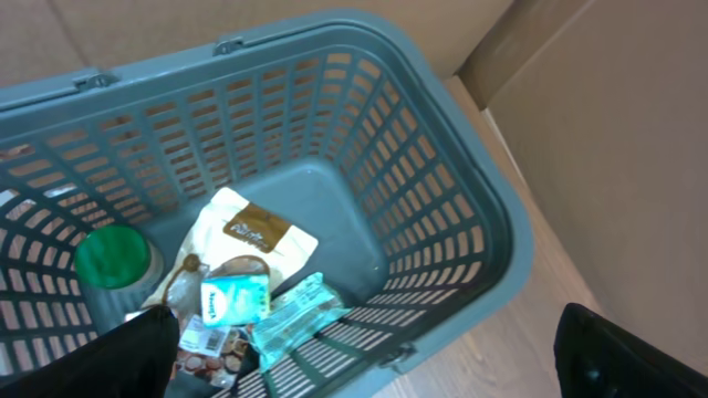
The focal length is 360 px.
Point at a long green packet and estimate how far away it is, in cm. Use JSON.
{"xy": [308, 307], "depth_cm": 44.8}
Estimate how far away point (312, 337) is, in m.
0.430
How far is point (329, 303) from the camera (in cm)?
44.8
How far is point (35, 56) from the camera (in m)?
0.311
